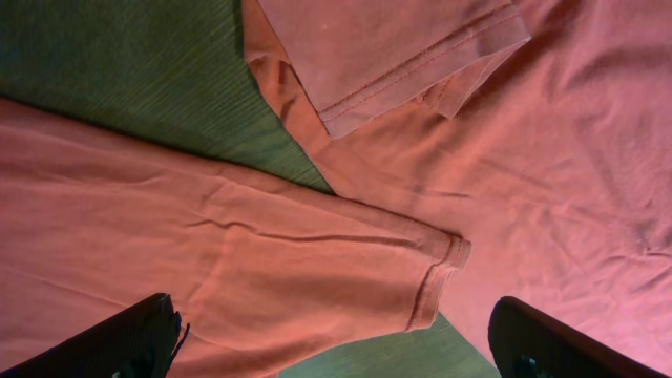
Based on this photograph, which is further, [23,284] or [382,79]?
[23,284]

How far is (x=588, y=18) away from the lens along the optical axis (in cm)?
17.1

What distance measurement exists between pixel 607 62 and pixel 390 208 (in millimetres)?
141

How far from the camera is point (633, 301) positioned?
24.0 cm

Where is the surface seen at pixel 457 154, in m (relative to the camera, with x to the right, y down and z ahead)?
(0.073, -0.020, 0.201)

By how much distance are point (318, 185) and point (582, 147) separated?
0.517 ft

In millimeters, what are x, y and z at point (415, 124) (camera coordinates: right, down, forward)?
(47, -36, 195)

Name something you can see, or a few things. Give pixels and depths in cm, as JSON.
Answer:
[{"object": "sleeve", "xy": [315, 263], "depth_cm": 23.4}]

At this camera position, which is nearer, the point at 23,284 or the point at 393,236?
the point at 393,236

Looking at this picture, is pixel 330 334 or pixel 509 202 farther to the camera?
pixel 330 334

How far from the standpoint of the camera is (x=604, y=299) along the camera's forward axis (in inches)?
9.45

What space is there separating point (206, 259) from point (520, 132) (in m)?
0.22

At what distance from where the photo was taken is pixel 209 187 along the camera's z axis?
215mm

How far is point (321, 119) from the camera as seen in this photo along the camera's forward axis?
19.2 cm

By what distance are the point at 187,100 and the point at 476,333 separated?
258 millimetres

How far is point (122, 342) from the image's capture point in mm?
71

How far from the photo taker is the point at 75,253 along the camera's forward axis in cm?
23.9

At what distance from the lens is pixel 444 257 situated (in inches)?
8.99
